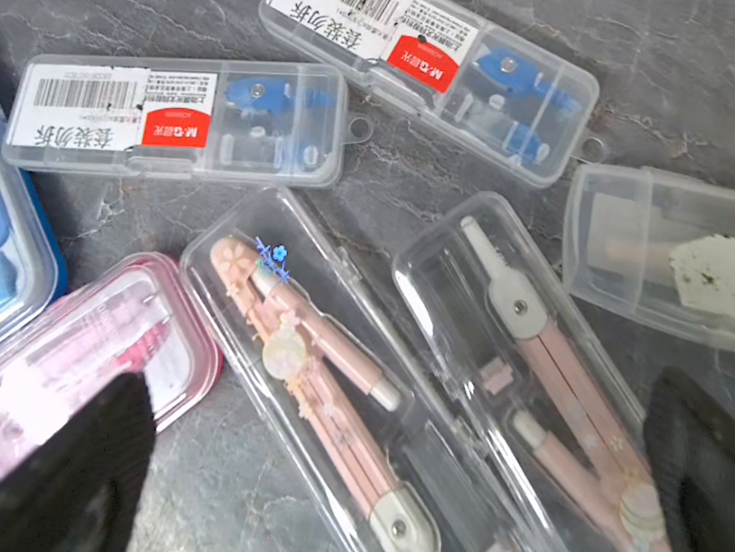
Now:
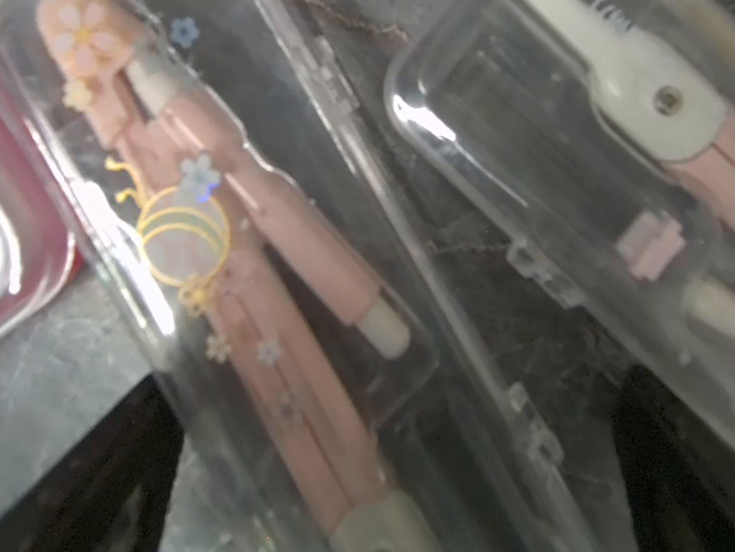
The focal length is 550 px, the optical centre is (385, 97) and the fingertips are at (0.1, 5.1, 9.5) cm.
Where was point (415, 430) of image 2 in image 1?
[405, 452]
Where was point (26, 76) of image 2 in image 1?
[204, 278]
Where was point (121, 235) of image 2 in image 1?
[250, 355]
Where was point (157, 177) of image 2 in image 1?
[269, 326]
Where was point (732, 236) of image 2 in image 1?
[538, 383]
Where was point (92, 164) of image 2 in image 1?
[238, 323]
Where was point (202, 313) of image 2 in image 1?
[293, 392]
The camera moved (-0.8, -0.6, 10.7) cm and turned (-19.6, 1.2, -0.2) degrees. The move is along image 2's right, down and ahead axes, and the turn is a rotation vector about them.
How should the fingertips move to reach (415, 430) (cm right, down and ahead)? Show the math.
In image 1: (405, 452)
Lens distortion: small, but non-square pixels can throw off triangulation
Depth ≈ 9.5 cm
Right of the camera ≈ 0.5 cm
Down from the camera ≈ 5.4 cm
From the fingertips = (right, down, depth) − fingertips = (0.5, 5.4, 9.5) − (0.1, 5.1, 9.5) = (0.4, 0.3, 0.0) cm
Between the fingers? yes
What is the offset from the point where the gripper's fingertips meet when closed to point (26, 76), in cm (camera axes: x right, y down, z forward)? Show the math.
In image 1: (204, 278)
Lens distortion: small
Without the rotation = (204, 278) rotated by (19.6, -1.2, 0.2) degrees = (200, 84)
Shift in x = 200 − 26 = 174 px
Pixels from centre = 200 − 385 = -185 px
Depth = (focal length × move right − pixels from centre × move ahead) ÷ shift = (550 × (-0.8) − (-185) × 10.7) ÷ 174 = (-440 − (-1979.5)) ÷ 174 = 1539.5 ÷ 174 = 8.8 cm
Right of the camera = (x − centre x) × depth ÷ focal length = (26 − 385) × 8.8 ÷ 550 = -5.7 cm
Down from the camera = (y − centre y) × depth ÷ focal length = (76 − 97) × 8.8 ÷ 550 = -0.3 cm
From the fingertips = (right, down, depth) − fingertips = (-5.7, -0.3, 8.8) − (0.1, 5.1, 9.5) = (-5.8, -5.4, -0.7) cm
Between the fingers? no
